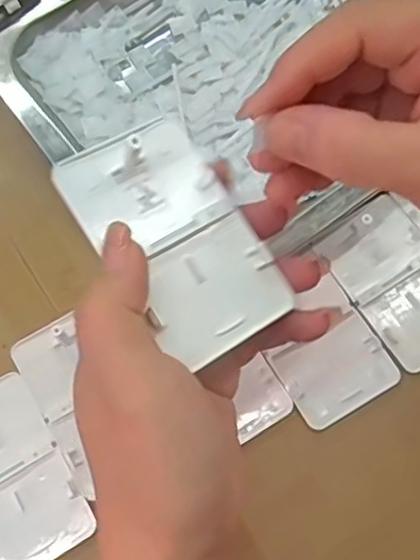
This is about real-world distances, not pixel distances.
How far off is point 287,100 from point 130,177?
6.3 centimetres

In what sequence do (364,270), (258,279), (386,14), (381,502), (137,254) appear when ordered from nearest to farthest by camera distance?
(386,14) < (137,254) < (258,279) < (381,502) < (364,270)

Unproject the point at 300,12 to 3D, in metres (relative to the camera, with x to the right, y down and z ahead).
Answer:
(0.055, -0.164, 0.386)

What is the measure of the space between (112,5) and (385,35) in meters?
0.247

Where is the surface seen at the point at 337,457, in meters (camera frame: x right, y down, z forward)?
(0.060, 0.083, 0.301)

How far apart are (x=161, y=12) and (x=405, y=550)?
1.063 ft

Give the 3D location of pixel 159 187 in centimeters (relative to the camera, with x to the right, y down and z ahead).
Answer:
(-1.8, -3.4, 23.0)

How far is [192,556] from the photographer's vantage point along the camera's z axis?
0.647 feet

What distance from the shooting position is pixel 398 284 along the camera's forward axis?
32.8 centimetres

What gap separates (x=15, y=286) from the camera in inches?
13.09

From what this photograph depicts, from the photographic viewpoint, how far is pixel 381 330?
0.320 metres

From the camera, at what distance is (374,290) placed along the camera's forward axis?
32.6 cm

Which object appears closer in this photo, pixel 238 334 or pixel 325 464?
pixel 238 334

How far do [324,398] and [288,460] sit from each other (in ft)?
0.112

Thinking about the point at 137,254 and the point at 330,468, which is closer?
the point at 137,254

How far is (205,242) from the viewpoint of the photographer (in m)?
0.229

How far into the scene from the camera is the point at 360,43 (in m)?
0.187

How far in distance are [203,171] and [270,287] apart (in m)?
0.049

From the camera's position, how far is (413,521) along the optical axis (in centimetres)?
29.3

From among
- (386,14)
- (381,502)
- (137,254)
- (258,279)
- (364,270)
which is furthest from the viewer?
(364,270)

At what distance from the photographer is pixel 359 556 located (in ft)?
0.941

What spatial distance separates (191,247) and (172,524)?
92 millimetres
